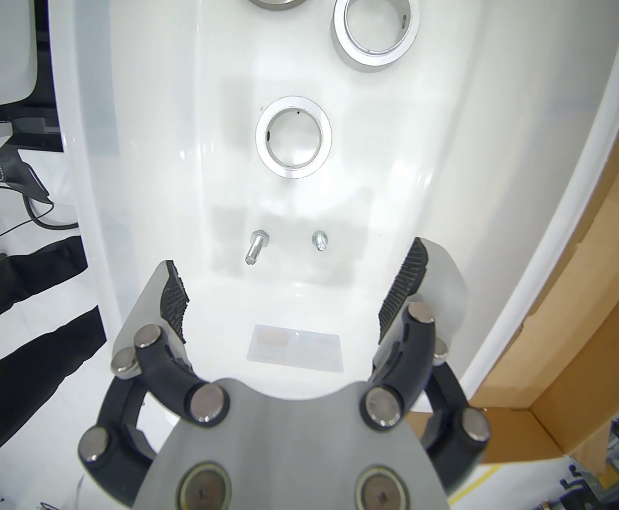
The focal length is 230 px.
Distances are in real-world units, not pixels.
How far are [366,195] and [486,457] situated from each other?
0.997 feet

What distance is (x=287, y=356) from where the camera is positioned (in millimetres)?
145

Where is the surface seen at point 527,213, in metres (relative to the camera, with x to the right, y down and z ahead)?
(0.162, -0.025, 0.148)

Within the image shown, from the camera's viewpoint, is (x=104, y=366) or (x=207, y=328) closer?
(x=207, y=328)

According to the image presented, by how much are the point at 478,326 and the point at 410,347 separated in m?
0.074

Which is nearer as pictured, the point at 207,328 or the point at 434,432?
the point at 434,432

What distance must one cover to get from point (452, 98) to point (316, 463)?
7.93 inches

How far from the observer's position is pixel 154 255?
20.4cm

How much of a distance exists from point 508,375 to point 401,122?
1.006 feet

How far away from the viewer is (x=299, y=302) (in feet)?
0.717

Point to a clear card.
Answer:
[295, 355]

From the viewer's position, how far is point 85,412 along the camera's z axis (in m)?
1.469

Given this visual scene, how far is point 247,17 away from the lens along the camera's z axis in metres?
0.133

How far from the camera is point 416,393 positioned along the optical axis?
0.206 ft

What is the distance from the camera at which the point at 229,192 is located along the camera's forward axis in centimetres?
17.9

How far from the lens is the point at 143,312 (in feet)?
0.289

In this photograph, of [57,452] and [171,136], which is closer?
[171,136]

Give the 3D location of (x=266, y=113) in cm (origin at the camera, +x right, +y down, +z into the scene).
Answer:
(-1.8, -8.3, 14.2)
